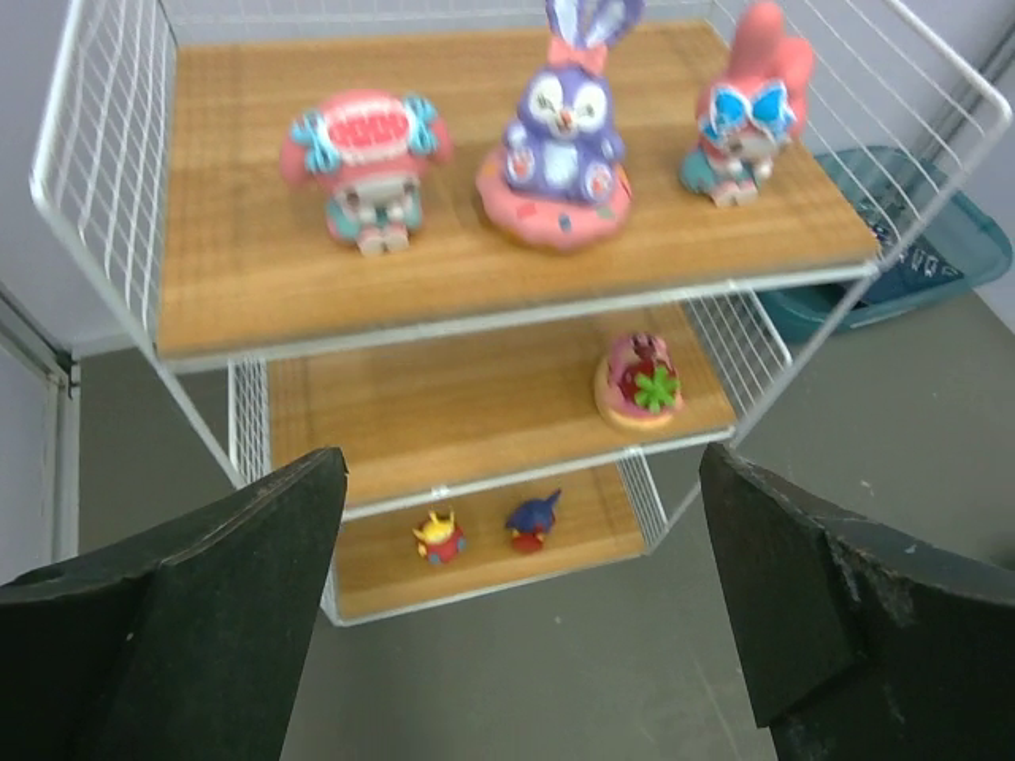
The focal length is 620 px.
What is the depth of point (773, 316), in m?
0.726
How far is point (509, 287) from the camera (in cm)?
23.5
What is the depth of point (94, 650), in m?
0.065
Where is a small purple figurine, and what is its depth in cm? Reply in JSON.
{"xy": [533, 519], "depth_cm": 54.8}
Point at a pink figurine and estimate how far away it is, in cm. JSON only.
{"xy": [752, 110], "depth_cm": 22.8}
